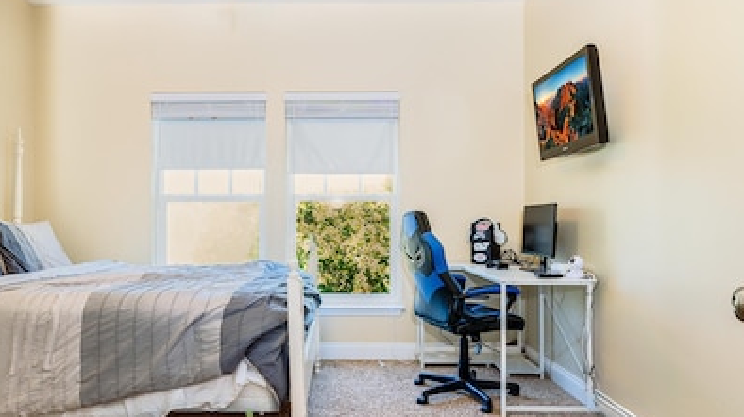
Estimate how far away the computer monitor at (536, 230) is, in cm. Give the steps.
Opposite edges: (541, 203), (538, 256)
True span: about 33.4 cm
Span in the image = sqrt((541 - 538)^2 + (256 - 203)^2) = 53 px
Focal length: about 520 px
Depth = focal length * true span / span in the image = 520 * 33.4 / 53 = 327.7 cm
